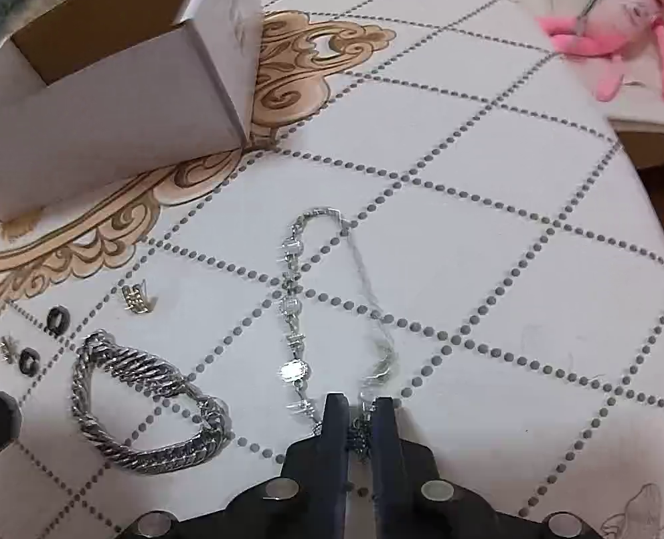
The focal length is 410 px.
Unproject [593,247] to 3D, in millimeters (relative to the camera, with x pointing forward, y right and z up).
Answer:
(135, 99, 10)

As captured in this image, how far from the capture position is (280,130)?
0.597 ft

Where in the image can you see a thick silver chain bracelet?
[140,405]

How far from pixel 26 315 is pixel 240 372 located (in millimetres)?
128

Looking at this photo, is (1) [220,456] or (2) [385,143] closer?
(1) [220,456]

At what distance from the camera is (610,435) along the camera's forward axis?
0.107m

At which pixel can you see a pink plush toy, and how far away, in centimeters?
(634, 9), 43.2 centimeters

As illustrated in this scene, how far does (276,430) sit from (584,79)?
25.08 inches

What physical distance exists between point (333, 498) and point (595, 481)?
9.3 centimetres

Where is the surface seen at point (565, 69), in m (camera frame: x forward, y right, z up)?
(0.177, 0.122, 0.111)

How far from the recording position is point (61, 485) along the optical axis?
130 mm

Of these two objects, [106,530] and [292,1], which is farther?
[292,1]

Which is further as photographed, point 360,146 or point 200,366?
point 360,146

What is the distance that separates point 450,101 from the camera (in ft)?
0.574

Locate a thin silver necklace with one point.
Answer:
(292, 303)

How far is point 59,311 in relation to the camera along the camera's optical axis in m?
0.162

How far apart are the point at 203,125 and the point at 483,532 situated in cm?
17.2

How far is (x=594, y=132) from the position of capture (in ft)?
0.515

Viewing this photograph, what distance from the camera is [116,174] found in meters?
0.184

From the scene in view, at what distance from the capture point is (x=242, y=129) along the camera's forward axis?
17.2cm
